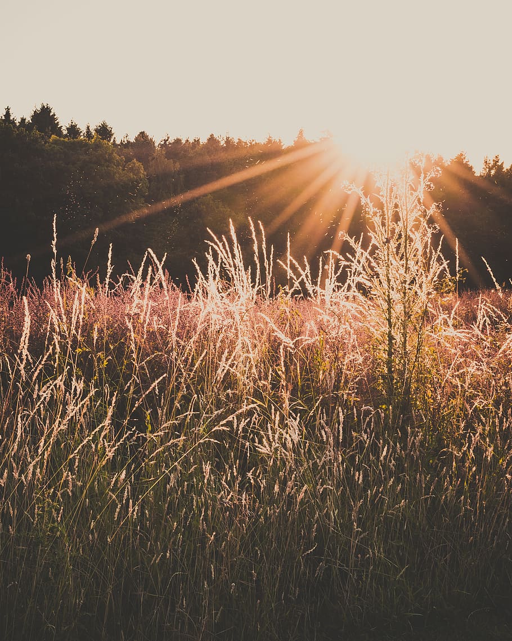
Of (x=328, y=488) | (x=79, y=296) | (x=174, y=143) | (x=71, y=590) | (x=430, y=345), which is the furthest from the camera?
(x=174, y=143)

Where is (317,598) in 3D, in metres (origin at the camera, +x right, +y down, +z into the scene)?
(0.26, 1.16, 1.90)

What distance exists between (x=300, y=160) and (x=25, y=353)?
27658 millimetres

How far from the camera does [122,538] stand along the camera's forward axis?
195cm

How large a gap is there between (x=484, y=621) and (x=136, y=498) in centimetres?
159

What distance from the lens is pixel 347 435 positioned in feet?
8.91

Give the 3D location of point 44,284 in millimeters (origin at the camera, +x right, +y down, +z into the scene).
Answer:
(-2633, -445, 5676)

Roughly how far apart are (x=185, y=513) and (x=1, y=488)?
1047 mm

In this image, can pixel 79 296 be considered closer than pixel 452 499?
No

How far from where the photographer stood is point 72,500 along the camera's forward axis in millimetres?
2131

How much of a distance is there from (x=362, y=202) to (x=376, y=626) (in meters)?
2.51

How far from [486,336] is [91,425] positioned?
3.18 meters

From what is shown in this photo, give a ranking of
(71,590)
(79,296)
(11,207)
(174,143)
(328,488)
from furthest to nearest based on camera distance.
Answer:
(174,143) → (11,207) → (79,296) → (328,488) → (71,590)

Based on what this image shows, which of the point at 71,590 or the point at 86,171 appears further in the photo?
the point at 86,171

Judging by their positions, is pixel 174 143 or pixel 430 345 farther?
pixel 174 143

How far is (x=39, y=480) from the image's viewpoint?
2102mm

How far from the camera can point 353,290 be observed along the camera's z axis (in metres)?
3.22

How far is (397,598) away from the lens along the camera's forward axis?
73.7 inches

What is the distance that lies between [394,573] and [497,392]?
5.32 ft

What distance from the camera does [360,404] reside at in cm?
313

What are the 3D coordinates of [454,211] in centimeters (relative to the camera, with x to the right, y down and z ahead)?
(1054, -577, 2412)

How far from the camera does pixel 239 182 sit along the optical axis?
2623 cm

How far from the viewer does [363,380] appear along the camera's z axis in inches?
134
